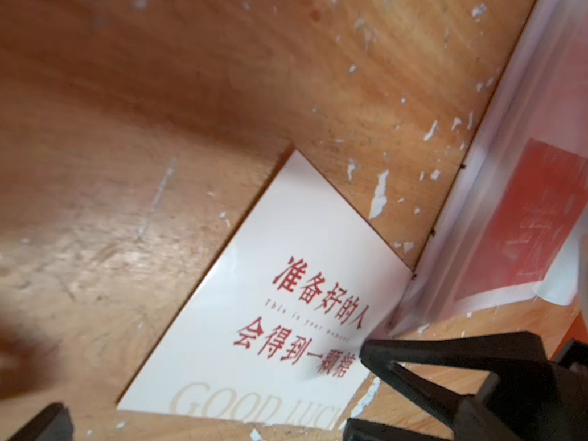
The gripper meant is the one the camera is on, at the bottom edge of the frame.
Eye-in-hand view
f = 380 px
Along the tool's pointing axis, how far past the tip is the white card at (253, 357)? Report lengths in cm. It's 4.5 cm.
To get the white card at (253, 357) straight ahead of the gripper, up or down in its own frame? Go down.
